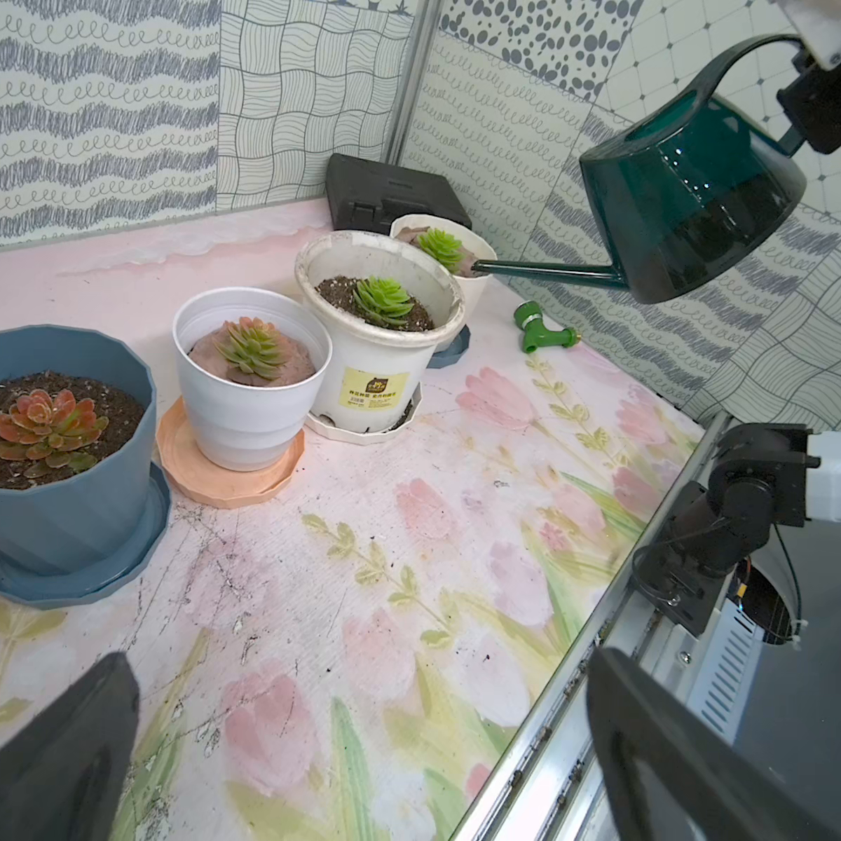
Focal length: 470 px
What is the Euclidean distance from the gripper fingertips to the blue saucer at (73,588) in centimeters? Answer in JSON.
Answer: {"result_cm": 32.6}
Does the yellow label at (373,392) lie on the left-hand or right-hand side of the gripper? Answer in JSON.
Answer: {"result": "right"}
If the end effector travels 20 cm straight along where it's pointed, does it stop short of the yellow label at (373,392)? Answer in JSON.
Answer: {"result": true}
